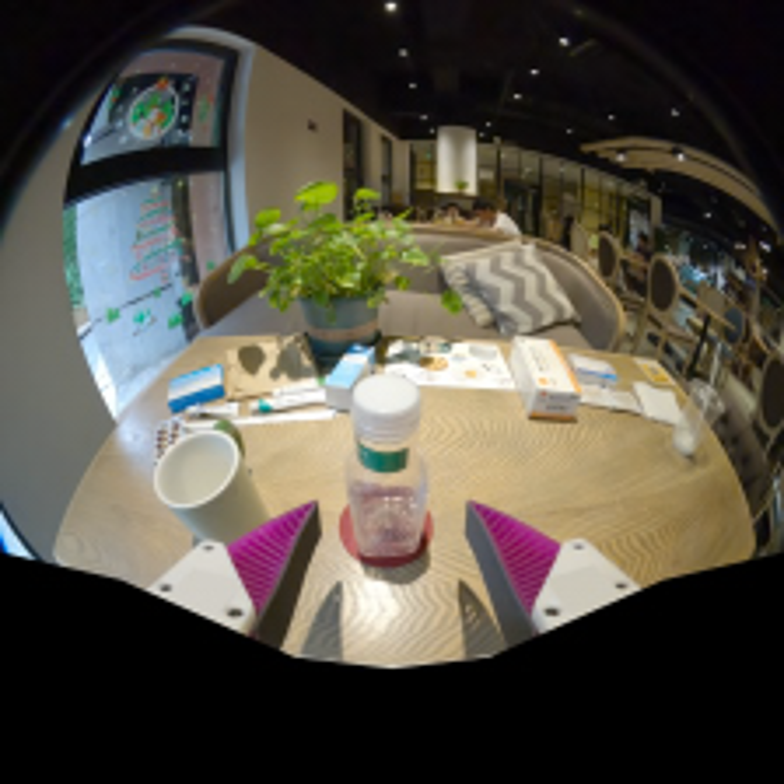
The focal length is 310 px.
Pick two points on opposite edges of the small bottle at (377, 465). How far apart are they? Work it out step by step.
True size: about 4.8 cm
Edges: (348, 465), (421, 465)
Apparent size = 421 - 348 = 73 px
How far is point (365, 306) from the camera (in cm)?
46.3
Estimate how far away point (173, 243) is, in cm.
103.1
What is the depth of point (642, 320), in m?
1.994
